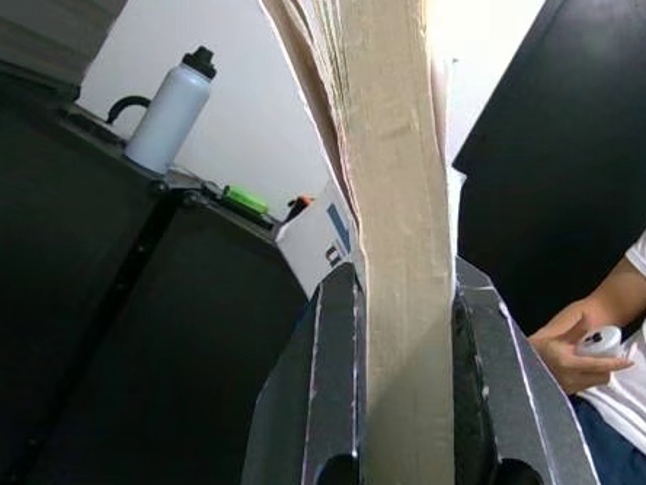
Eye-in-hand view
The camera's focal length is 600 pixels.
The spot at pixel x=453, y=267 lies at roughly 9 cm from the camera.
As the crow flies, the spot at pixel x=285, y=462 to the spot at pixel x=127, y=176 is 95 cm.
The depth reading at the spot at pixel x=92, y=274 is 97 cm.
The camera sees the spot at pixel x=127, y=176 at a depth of 95 cm.
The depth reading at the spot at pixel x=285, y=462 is 7 cm.
